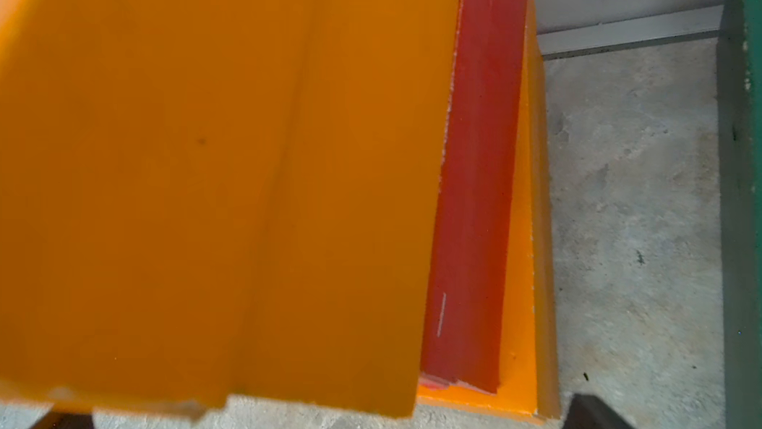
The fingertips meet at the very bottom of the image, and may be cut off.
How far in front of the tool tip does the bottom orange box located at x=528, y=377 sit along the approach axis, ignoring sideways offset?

approximately 94 mm

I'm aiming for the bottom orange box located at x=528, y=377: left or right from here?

right

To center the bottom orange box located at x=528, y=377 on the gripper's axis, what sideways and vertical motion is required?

right 85 mm, then down 101 mm

